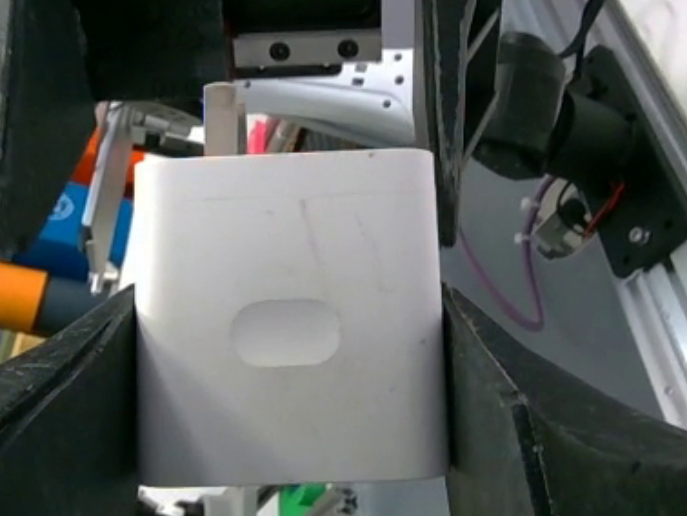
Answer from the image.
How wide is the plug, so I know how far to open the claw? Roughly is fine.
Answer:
roughly 2in
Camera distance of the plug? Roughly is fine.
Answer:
roughly 5in
